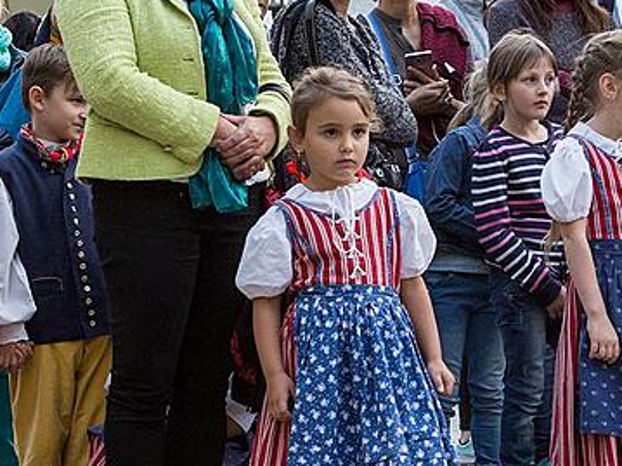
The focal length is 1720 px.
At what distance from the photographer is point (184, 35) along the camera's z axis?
4746 mm

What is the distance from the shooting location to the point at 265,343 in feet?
15.3

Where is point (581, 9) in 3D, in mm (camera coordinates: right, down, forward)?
(1017, -842, 6405)

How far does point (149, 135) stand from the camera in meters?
4.54

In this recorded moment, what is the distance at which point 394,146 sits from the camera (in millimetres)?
5949

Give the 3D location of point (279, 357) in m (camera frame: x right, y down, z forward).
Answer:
(-0.08, 0.34, 4.68)

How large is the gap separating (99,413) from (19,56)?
211 centimetres

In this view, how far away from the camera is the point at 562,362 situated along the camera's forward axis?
211 inches

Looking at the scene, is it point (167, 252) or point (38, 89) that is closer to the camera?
point (167, 252)

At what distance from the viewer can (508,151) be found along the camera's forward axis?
19.4ft

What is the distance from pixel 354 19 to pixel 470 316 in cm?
117

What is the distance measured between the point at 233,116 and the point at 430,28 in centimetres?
230

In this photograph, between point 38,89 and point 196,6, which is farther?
point 38,89

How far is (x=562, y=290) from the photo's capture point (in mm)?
5792

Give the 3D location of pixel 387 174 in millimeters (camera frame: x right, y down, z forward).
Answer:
(261, -202, 5871)

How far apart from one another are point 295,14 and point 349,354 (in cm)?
159

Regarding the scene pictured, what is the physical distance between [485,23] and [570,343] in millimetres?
1756

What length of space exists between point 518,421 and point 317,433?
157 cm

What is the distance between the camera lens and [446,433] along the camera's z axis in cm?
466

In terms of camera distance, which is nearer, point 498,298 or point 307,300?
point 307,300

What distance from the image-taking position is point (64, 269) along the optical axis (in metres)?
5.65
